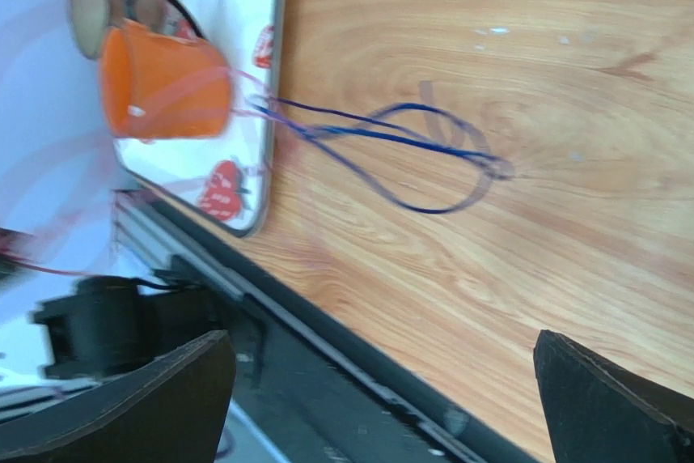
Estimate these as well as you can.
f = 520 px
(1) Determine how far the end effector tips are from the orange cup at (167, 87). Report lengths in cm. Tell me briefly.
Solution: The orange cup at (167, 87) lies roughly 36.5 centimeters from the fingertips.
